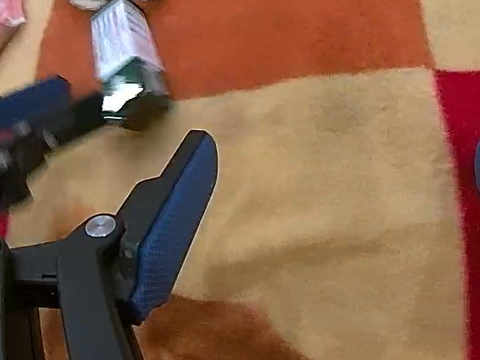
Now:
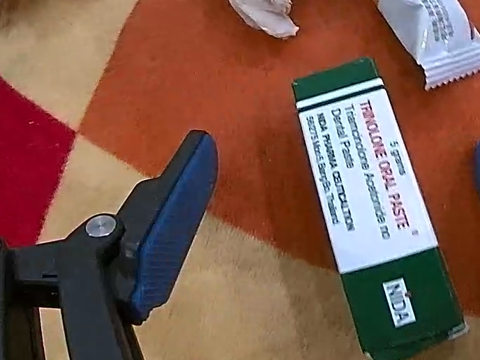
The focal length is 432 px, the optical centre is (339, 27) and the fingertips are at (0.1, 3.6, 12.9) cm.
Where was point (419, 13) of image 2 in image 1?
out of view
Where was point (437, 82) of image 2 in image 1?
out of view
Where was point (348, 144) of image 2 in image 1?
[106, 31]
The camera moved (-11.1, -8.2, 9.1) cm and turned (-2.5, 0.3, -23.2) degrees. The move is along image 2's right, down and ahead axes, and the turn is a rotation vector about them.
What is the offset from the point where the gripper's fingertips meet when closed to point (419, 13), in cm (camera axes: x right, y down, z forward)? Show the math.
Match in image 1: out of view, so can't triangulate
Estimated depth ≈ 12.2 cm
Right of the camera = (x − centre x) × depth ÷ focal length = (419 − 339) × 12.2 ÷ 432 = 2.3 cm
Down from the camera = (y − centre y) × depth ÷ focal length = (13 − 27) × 12.2 ÷ 432 = -0.4 cm
From the fingertips = (right, down, depth) − fingertips = (2.3, -0.4, 12.2) − (0.1, 3.6, 12.9) = (2.2, -4.0, -0.7) cm
Is that point where the fingertips would close? no
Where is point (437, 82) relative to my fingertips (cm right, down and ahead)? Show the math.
Match in image 1: out of view, so can't triangulate
Estimated depth ≈ 11.9 cm
Right of the camera = (x − centre x) × depth ÷ focal length = (437 − 339) × 11.9 ÷ 432 = 2.7 cm
Down from the camera = (y − centre y) × depth ÷ focal length = (82 − 27) × 11.9 ÷ 432 = 1.5 cm
From the fingertips = (right, down, depth) − fingertips = (2.7, 1.5, 11.9) − (0.1, 3.6, 12.9) = (2.6, -2.1, -1.0) cm
Is that point where the fingertips would close? no
